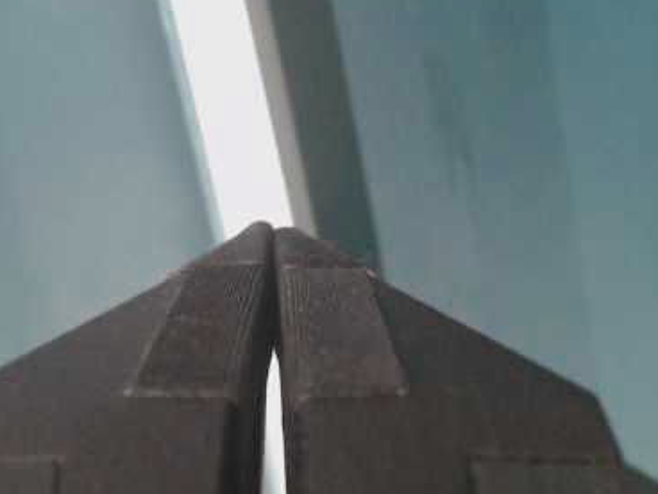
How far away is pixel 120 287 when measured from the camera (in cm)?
31.1

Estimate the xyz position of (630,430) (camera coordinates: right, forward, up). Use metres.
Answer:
(0.079, 0.311, -0.048)

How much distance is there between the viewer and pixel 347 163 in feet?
0.972

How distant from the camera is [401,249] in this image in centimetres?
30.2

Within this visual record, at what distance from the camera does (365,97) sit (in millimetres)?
291

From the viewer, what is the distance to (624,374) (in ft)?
1.005

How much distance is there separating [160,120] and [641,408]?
0.478 ft

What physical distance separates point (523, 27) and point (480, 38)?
1.1 cm

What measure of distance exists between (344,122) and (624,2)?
7.3cm

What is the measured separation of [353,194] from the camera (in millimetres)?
299

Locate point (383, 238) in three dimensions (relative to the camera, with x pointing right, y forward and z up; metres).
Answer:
(0.014, 0.302, 0.002)

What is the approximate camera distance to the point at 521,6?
0.923ft

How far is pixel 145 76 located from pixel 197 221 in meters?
0.040

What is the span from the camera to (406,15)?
284 millimetres

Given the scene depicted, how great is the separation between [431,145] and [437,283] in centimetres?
3.7

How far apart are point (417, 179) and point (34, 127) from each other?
0.100 metres

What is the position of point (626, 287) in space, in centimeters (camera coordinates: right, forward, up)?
(7.6, 30.0, -1.0)

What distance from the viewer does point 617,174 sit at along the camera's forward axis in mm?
292
